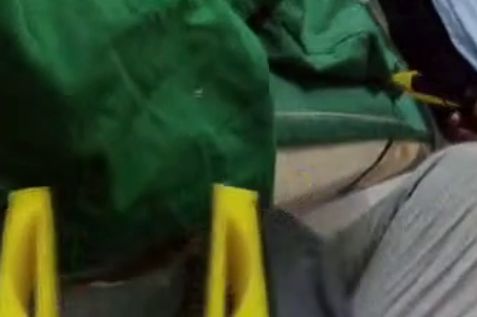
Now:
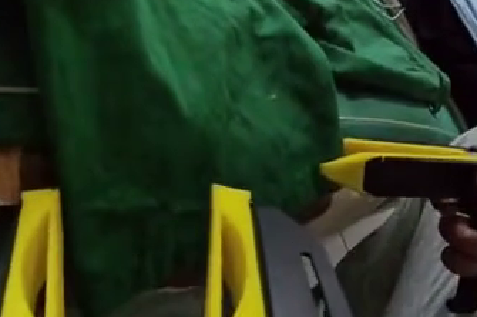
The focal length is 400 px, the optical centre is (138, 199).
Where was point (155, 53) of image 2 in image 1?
[46, 63]
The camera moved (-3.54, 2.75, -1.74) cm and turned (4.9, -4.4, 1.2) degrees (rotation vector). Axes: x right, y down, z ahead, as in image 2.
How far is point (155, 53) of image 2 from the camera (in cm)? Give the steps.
In image 1: (46, 63)
Lens distortion: too large to triangulate
Depth ~ 18.4 cm
